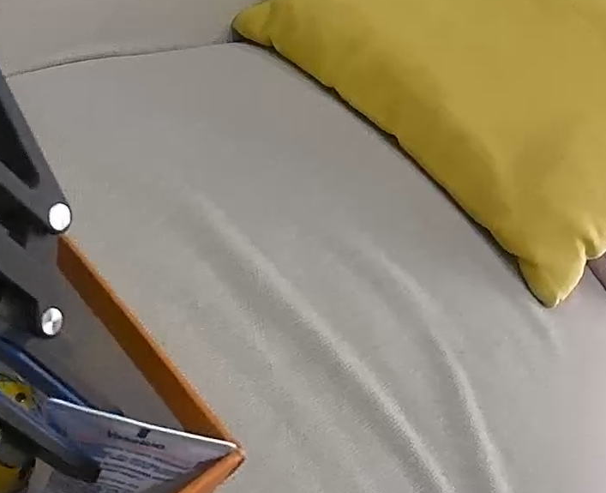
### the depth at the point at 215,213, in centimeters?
The camera is 42.9 centimeters from the point at 215,213.

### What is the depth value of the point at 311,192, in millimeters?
Maybe 490 millimeters.

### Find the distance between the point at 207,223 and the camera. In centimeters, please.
It's 41.7 centimeters away.

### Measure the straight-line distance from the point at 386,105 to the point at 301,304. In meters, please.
Approximately 0.269 meters.

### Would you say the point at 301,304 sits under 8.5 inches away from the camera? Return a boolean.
false

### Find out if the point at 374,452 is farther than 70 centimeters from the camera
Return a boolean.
false

